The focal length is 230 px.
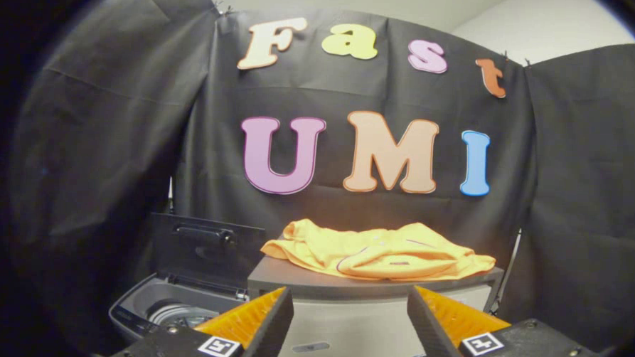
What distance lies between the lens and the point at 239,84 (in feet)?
2.583

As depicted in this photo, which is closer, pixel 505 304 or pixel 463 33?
pixel 505 304

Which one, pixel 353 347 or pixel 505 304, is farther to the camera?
pixel 505 304

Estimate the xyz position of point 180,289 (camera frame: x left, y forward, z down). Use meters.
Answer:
(0.410, 0.505, 0.342)

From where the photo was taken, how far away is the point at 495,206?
0.749m

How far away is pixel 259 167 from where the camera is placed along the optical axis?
30.93 inches

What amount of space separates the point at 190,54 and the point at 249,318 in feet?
3.280

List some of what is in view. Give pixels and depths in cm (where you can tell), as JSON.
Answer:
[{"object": "cloth-walled test booth", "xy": [108, 129]}, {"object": "washing machine", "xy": [178, 299], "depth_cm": 50.0}, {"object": "grey-topped white cabinet", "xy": [357, 348], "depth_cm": 24.0}]

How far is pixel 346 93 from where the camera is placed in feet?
2.504

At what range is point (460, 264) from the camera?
0.865 ft

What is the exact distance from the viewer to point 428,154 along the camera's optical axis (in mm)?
745

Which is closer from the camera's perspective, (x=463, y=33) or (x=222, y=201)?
(x=222, y=201)

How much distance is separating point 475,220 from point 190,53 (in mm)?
1375

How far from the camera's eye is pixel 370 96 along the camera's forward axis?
2.495 ft

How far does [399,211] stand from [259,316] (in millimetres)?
726

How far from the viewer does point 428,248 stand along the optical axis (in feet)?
0.972

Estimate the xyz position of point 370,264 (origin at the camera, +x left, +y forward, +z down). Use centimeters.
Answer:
(-6.6, 27.6, 12.7)

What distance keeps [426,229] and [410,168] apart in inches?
15.60
